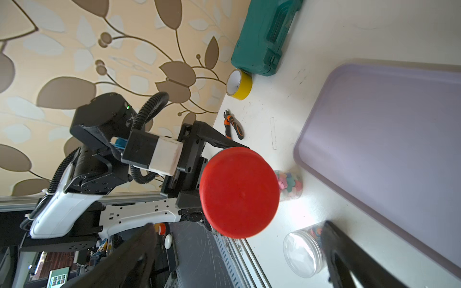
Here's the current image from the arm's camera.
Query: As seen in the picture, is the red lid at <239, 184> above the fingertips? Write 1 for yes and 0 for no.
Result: 1
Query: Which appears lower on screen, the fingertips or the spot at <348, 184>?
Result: the fingertips
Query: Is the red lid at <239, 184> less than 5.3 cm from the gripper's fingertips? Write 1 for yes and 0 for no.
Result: 1
